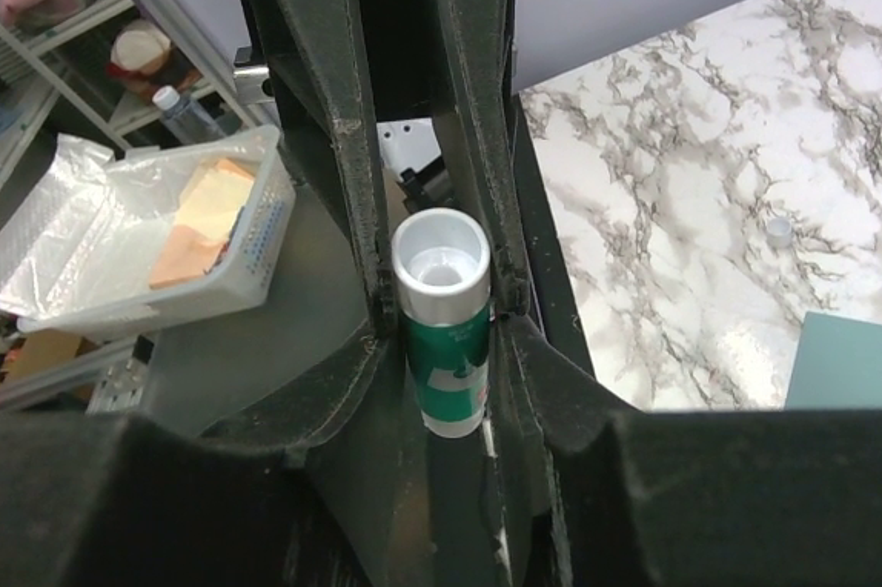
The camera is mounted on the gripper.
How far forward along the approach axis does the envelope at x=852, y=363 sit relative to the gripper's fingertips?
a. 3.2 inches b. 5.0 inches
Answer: b
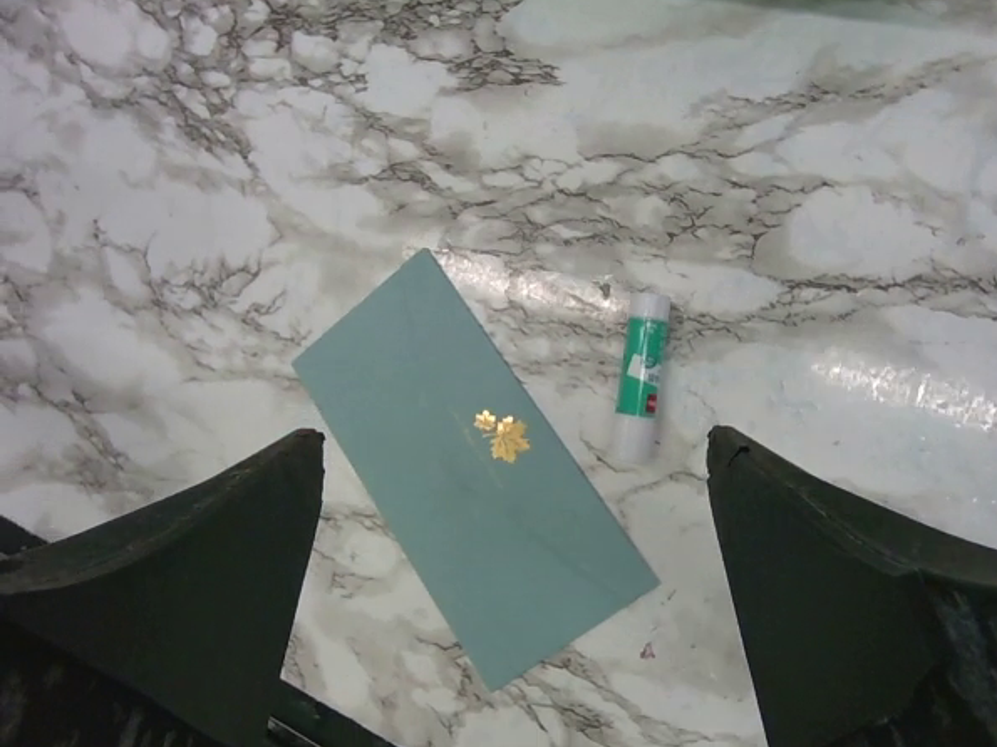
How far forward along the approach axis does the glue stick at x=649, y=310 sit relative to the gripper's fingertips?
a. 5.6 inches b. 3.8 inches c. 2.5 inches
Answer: a
